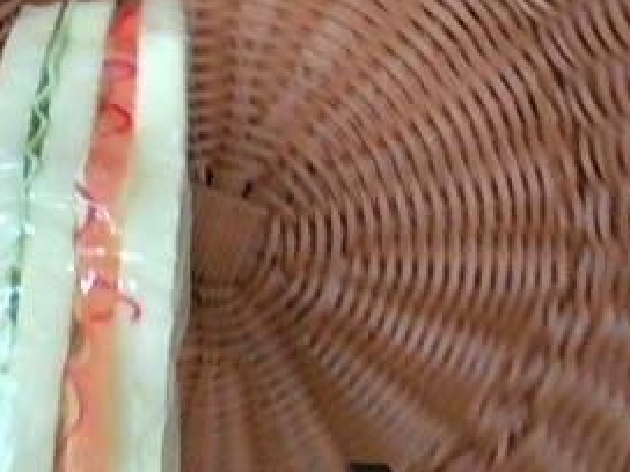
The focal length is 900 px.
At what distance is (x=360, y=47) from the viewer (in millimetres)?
259

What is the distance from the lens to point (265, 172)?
10.51 inches

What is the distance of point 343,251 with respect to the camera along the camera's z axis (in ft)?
0.916

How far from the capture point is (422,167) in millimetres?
272

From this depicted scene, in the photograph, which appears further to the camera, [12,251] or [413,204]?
[413,204]

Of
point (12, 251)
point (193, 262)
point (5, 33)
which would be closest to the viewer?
point (12, 251)

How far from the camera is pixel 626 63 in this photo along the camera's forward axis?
0.251 m

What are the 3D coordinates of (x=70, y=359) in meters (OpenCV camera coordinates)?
(-0.052, 0.027, 0.189)

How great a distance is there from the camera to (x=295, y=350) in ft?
0.948

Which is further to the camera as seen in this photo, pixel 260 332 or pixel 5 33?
pixel 260 332

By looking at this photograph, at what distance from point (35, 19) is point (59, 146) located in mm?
43

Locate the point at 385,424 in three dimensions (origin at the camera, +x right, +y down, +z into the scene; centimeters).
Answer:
(2.1, 6.0, 30.1)

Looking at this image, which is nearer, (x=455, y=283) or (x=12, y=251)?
(x=12, y=251)

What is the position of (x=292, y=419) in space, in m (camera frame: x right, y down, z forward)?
(-0.008, 0.059, 0.297)

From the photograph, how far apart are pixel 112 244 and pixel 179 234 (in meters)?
0.018

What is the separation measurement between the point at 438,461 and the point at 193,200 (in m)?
0.118

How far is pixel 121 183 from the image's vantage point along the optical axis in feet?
0.673

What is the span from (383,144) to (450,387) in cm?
8.3

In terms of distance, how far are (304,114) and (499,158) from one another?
58 millimetres

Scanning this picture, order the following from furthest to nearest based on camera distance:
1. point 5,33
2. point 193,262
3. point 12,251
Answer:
point 193,262
point 5,33
point 12,251

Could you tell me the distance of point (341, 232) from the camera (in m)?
0.276

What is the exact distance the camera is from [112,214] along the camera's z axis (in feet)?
0.663

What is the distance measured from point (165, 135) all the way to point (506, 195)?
0.112 meters
